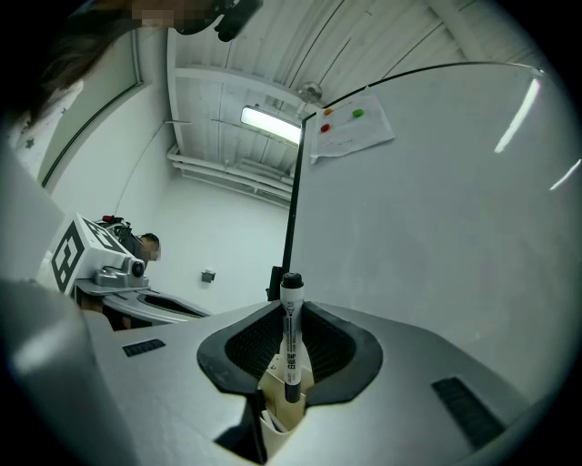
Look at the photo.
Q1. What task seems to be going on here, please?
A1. Picking up or placing a marker

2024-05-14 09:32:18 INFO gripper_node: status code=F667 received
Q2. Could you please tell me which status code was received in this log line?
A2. Status code F667

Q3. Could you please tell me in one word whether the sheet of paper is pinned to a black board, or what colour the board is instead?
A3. White

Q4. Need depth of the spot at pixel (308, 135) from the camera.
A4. Approximately 39.4 cm

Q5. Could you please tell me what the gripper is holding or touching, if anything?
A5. The gripper has a white marker with a black cap between its black fingers.

